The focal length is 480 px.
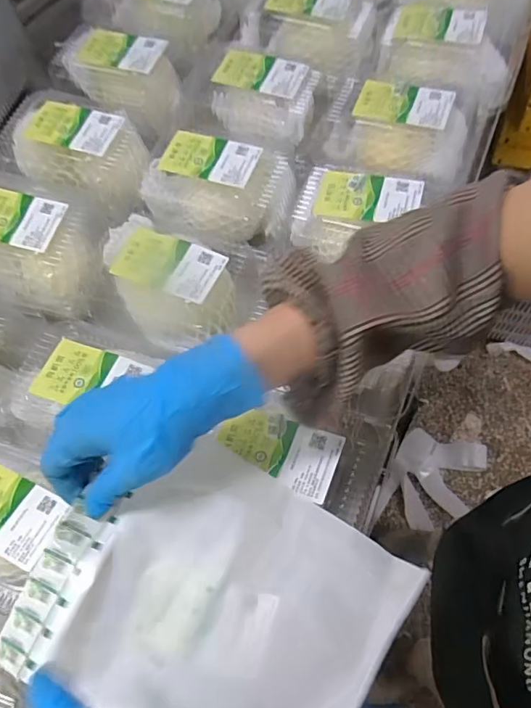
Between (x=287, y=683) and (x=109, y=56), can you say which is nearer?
(x=287, y=683)

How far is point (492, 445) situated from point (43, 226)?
1.278 meters

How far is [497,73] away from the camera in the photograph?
63.8cm

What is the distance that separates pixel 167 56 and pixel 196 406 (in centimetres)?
57.3

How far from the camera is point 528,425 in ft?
4.580

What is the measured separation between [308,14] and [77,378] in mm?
556

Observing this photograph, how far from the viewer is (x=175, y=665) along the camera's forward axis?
0.288 metres

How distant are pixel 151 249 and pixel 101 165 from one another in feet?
0.505

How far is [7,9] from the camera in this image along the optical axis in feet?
2.685

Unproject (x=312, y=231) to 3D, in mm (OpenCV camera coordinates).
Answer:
(50, -108, 539)

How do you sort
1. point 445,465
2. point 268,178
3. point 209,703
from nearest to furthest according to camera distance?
point 209,703 → point 268,178 → point 445,465

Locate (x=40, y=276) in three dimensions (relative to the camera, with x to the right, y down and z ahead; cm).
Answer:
(-22.9, -6.2, 53.4)

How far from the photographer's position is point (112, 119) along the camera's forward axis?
627mm

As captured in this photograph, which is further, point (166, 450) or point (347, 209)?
point (347, 209)

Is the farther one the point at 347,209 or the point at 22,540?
the point at 347,209

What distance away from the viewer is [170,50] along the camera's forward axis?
0.713 metres

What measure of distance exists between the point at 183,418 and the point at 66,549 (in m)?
0.125

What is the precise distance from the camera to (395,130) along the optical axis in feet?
1.931

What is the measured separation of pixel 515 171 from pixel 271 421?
933 millimetres

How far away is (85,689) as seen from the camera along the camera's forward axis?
280 mm

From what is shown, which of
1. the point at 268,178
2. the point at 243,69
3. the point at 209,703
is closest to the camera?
the point at 209,703

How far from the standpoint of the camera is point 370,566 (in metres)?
0.324

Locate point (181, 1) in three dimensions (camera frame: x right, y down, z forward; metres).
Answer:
(-0.104, -0.416, 0.749)
